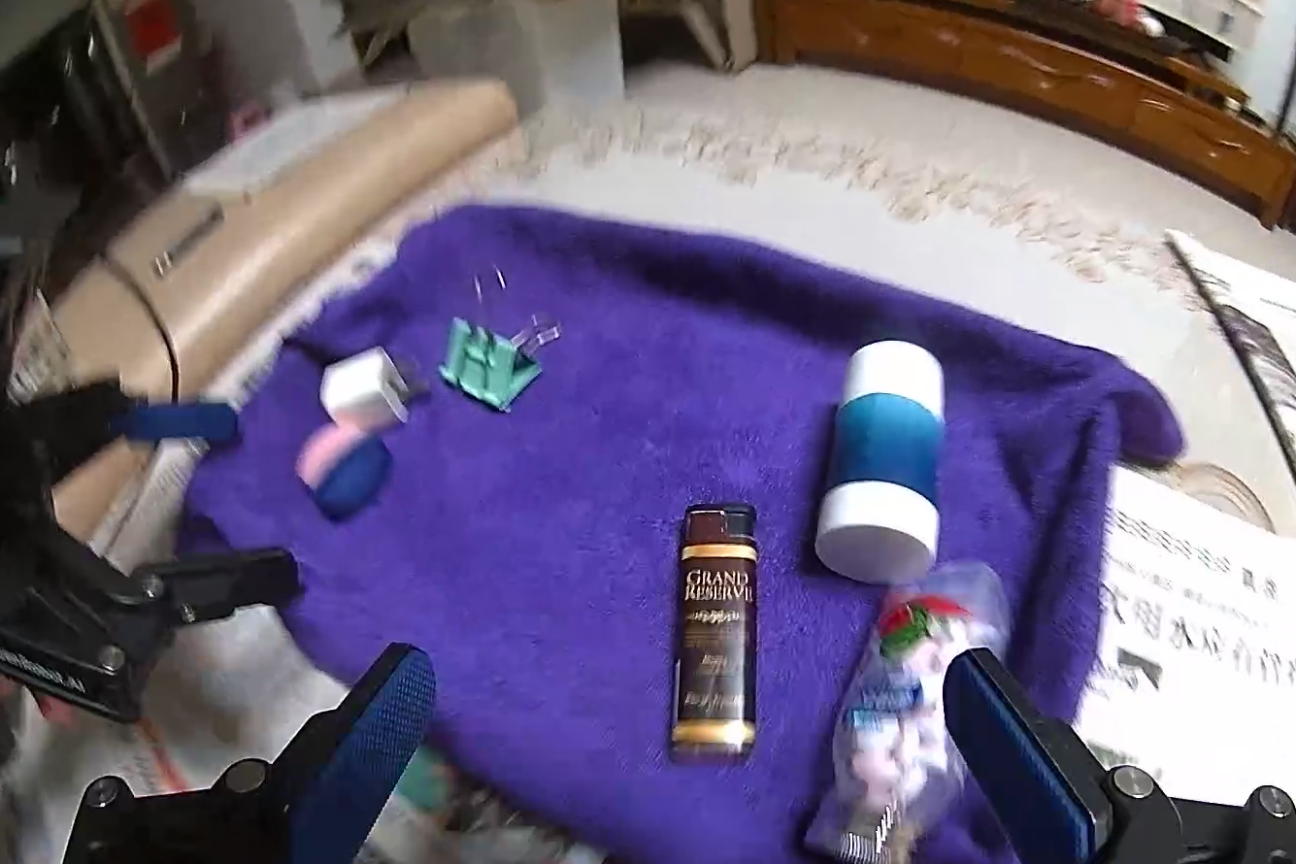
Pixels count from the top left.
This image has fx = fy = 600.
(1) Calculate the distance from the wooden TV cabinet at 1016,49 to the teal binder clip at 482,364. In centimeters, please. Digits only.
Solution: 188.2
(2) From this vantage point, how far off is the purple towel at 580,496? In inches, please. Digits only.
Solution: 8.2
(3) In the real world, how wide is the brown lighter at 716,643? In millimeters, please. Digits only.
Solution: 23
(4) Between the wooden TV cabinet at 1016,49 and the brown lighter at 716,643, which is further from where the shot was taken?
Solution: wooden TV cabinet
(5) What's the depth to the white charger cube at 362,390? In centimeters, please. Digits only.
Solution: 22.1
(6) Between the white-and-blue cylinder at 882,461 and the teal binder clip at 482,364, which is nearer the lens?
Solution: white-and-blue cylinder
